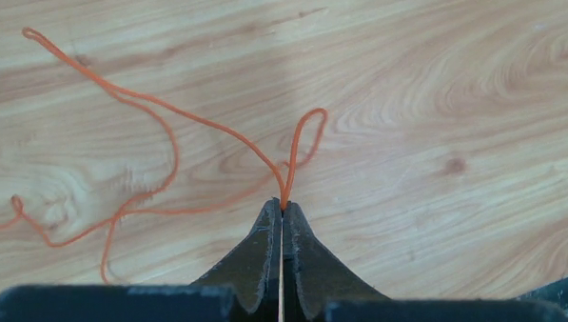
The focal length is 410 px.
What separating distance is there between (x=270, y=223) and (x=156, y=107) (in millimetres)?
184

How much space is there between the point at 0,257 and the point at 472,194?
33.2 cm

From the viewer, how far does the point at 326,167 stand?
293 millimetres

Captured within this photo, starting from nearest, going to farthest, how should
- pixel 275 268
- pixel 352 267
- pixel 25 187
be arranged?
pixel 275 268
pixel 25 187
pixel 352 267

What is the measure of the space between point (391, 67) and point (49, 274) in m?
0.27

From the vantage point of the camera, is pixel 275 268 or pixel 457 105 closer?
pixel 275 268

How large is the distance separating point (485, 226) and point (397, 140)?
9.9cm

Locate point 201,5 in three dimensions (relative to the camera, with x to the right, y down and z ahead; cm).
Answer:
(-5.5, -10.4, 27.4)

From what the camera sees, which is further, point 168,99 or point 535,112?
point 535,112

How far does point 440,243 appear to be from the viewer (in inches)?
12.17

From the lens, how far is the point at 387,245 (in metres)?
0.30

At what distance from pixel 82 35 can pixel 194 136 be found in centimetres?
9.6

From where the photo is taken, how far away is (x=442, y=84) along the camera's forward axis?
0.993 ft

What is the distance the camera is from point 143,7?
269mm

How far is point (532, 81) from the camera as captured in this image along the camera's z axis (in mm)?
314

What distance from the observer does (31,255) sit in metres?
0.27

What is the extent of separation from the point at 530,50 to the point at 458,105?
7.3 cm

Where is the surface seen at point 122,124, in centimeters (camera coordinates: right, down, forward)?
(-10.7, -2.4, 27.1)

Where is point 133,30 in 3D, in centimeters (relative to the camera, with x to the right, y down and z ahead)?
(-9.8, -8.6, 26.9)

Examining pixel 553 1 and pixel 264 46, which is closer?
pixel 264 46

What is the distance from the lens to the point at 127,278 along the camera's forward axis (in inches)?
10.88

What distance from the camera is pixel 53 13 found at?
261 mm

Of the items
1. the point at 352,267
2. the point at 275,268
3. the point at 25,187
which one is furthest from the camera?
the point at 352,267
